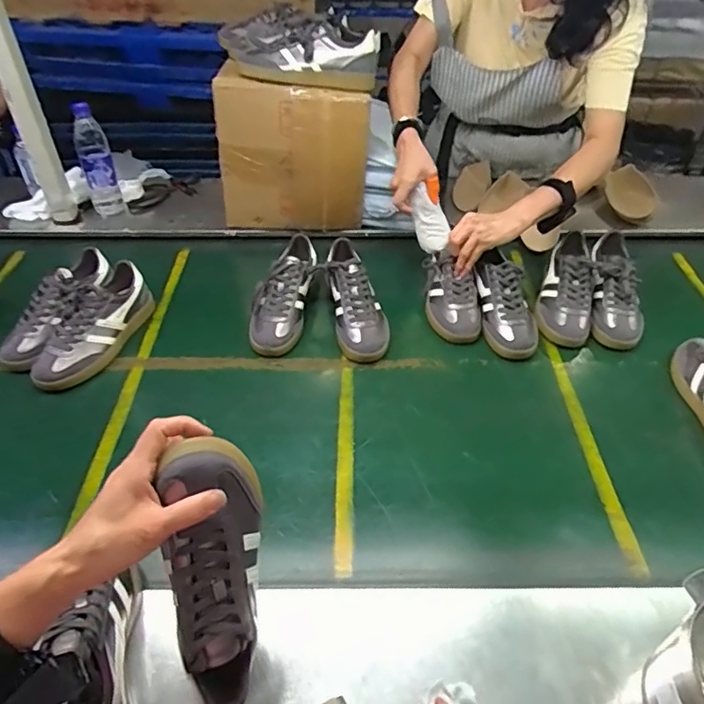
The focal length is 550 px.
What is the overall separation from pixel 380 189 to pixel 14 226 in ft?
2.40

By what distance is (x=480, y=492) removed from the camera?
0.74 m

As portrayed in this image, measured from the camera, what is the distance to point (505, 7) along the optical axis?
3.380ft

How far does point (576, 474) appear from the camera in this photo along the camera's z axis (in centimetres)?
76.3

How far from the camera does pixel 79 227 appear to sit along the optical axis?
109.9 cm

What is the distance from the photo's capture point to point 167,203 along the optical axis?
1.21 m

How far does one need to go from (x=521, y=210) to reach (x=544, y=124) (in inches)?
14.45

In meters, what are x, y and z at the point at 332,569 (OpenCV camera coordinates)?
(-0.023, 0.263, 0.664)

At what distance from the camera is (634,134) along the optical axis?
7.332 feet

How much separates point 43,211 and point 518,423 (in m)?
0.99

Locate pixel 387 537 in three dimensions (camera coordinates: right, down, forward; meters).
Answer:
(0.045, 0.234, 0.696)

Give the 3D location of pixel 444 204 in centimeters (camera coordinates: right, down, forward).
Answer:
(23.7, -37.8, 141.1)

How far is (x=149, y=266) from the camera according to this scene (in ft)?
3.77

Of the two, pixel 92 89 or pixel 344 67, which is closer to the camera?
pixel 344 67

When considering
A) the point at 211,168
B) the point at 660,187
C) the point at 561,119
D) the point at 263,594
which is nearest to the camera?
the point at 263,594

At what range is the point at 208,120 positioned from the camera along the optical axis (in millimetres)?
1789

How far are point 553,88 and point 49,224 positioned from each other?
1025 mm

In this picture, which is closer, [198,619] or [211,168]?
[198,619]

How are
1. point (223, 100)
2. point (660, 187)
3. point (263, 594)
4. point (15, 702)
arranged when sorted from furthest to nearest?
point (660, 187)
point (223, 100)
point (263, 594)
point (15, 702)

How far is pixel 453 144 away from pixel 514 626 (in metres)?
1.04

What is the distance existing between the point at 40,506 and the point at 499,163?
44.25 inches

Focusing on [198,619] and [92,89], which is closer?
[198,619]

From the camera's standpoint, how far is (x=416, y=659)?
562mm
